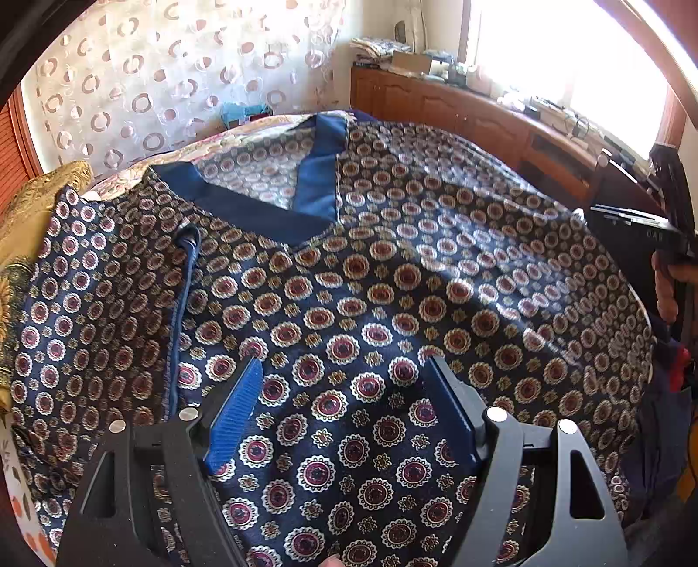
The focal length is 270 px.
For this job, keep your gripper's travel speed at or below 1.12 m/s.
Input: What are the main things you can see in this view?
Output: Patterned garment, gripper jaws, curtain, wooden cabinet, window
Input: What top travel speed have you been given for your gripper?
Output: My top travel speed is 1.12 m/s.
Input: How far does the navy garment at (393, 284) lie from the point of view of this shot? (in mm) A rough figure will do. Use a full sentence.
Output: The navy garment at (393, 284) is at a depth of 152 mm.
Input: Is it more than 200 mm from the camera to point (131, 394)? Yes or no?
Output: No.
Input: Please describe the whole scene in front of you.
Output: A dark garment with a repeating round print and plain blue trim is spread out in front of my two gripper jaws. Behind it are a pale curtain with ring shapes and a wooden cabinet with a cluttered top beneath a bright window. At the right edge, a hand is beside another dark device.
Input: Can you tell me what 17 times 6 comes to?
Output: 102
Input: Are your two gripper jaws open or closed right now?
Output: Open, spread apart
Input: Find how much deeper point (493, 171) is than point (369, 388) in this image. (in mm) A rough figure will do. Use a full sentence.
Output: The additional distance from the camera to point (493, 171), beyond point (369, 388), is 138 mm.
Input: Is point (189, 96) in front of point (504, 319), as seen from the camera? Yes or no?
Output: No.
